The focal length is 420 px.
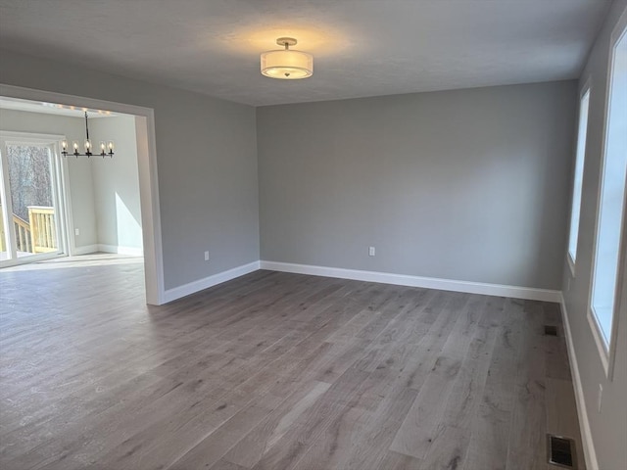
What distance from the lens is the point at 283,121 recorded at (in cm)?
615

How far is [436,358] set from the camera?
3443mm

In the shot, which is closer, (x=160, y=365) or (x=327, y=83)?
(x=160, y=365)

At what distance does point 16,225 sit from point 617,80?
837 cm

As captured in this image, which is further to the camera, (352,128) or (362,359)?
(352,128)

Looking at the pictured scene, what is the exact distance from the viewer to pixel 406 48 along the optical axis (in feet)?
10.7

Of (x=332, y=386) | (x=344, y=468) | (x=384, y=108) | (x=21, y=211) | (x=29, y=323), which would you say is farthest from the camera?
(x=21, y=211)

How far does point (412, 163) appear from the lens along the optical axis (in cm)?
541

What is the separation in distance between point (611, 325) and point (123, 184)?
791 centimetres

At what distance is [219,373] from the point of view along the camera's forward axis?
3.21 meters

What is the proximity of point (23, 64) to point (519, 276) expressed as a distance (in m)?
5.37

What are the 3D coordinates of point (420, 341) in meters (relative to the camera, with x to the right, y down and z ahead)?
(0.97, 0.96, 3.80)

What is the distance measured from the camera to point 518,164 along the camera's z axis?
4848 millimetres

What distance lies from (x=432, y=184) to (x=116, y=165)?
5.90m

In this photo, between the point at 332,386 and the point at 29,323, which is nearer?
the point at 332,386

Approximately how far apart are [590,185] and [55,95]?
430 cm

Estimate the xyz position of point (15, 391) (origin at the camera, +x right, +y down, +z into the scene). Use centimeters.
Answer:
(-207, 109, 294)

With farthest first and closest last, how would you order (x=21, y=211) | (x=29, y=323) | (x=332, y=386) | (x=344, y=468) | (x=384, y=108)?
1. (x=21, y=211)
2. (x=384, y=108)
3. (x=29, y=323)
4. (x=332, y=386)
5. (x=344, y=468)

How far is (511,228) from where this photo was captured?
4953mm

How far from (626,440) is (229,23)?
287cm

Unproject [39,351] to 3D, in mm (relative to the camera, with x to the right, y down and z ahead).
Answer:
(-2338, 991, 3609)

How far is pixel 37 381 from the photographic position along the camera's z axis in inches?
121

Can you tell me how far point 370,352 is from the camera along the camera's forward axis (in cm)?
356
